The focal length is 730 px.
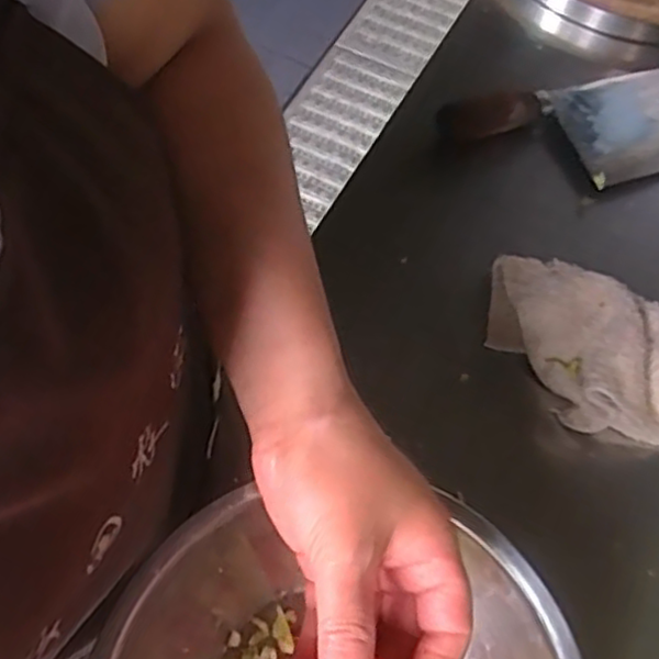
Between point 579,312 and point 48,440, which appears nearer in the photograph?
point 48,440

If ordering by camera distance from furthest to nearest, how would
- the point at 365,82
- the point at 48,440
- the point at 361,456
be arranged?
the point at 365,82, the point at 361,456, the point at 48,440

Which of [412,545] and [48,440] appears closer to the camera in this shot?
[48,440]

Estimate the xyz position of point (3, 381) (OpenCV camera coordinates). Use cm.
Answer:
(-8.2, 1.3, 18.5)

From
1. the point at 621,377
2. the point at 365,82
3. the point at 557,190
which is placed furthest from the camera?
the point at 365,82

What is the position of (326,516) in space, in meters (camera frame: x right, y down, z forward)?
(-0.001, 0.072, 0.288)

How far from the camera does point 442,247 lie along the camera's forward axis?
1.943 feet

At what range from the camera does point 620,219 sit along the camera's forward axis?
2.009 feet

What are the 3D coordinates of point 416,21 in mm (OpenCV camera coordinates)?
(226, -798, 1856)

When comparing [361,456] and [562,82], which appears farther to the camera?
[562,82]

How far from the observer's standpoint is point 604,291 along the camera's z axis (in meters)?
0.529

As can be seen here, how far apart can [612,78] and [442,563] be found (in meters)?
0.544

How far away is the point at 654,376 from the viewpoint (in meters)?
0.493

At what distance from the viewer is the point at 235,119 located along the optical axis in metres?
0.335

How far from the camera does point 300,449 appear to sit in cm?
30.0

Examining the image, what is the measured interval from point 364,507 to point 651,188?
476 millimetres

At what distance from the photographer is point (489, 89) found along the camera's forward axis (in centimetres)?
64.2

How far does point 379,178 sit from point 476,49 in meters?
0.174

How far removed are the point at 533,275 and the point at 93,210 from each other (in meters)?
0.402

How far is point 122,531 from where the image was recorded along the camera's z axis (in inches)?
12.17

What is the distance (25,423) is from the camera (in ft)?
0.653

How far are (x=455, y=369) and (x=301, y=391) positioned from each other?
0.252 metres

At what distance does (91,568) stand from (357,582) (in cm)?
10.2
